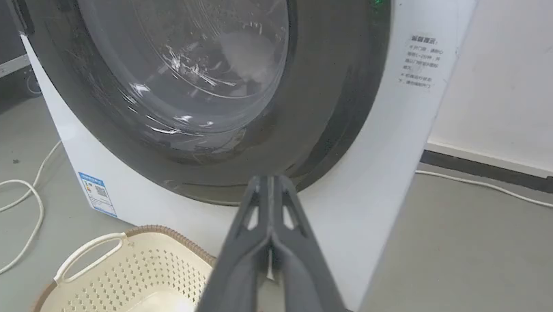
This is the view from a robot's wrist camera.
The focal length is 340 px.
Could you check which is nearer to the camera, the surface at 435,159 or the door seen at 332,59? Answer: The door seen at 332,59
Is distance camera to the surface at 533,72 smaller than 200 cm? True or false? Answer: True
What's the depth of the surface at 321,83 in this frame? Answer: 31.8 cm
Measure the straight-line distance from the door seen at 332,59 to the surface at 321,83. Answer: 2.4 cm
What depth would a depth sensor at the camera report for the surface at 530,254? Answer: 73.4 cm
What's the distance to the surface at 423,145 from the camera position? Answer: 36.0 cm
